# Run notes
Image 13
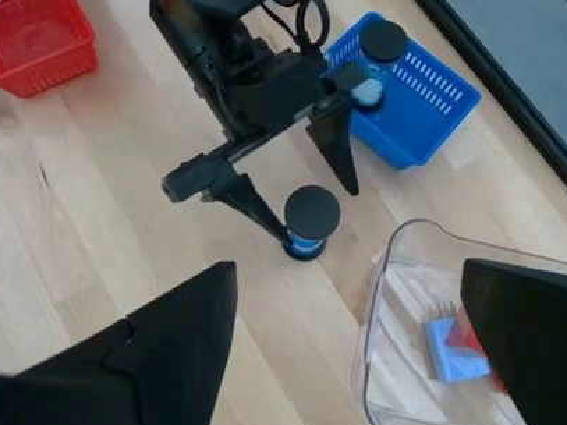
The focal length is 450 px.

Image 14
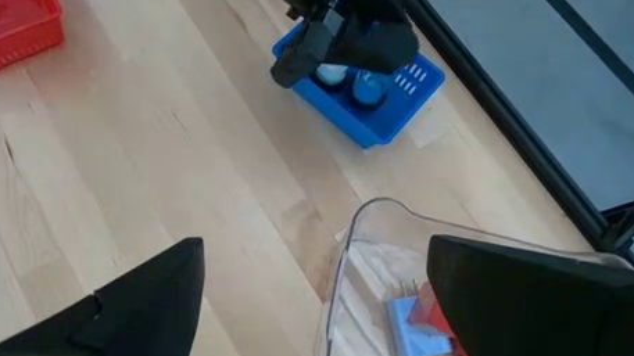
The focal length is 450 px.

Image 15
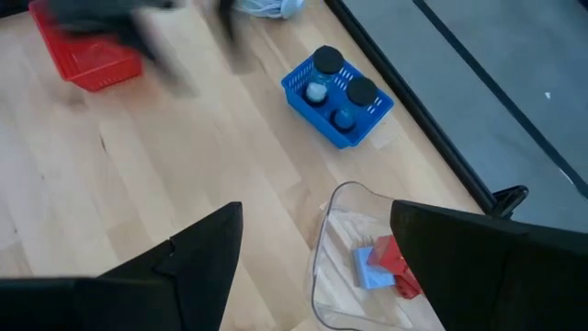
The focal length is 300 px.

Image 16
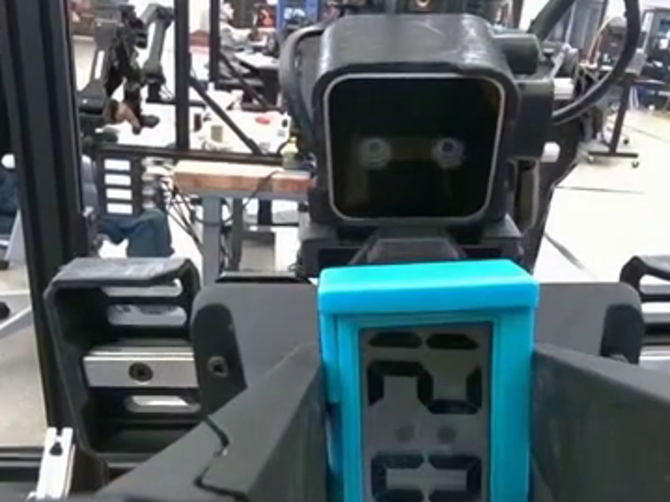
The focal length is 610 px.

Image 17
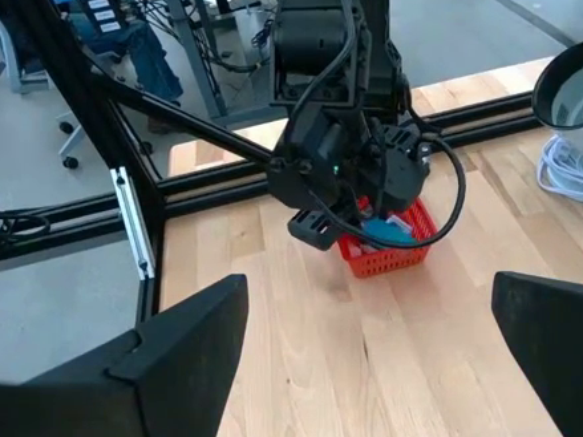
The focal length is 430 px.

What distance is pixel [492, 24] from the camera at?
roughly 258.2cm
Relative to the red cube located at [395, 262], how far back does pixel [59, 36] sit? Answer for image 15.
roughly 10.3cm
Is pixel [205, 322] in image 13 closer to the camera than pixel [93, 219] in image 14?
yes
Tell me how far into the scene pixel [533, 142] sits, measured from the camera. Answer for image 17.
roughly 62.8cm
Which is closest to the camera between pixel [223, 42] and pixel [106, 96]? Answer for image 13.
pixel [223, 42]
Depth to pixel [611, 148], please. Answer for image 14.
roughly 161.9cm
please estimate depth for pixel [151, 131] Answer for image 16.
roughly 188.1cm
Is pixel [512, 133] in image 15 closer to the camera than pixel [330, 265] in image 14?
no
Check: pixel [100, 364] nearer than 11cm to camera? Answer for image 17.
yes
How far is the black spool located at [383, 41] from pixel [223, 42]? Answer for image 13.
roughly 17.4cm
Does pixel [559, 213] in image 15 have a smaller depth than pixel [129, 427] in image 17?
no
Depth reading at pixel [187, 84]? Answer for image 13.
roughly 51.1cm
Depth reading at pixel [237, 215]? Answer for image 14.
roughly 45.6cm
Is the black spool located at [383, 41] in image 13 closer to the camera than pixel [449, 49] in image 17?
yes
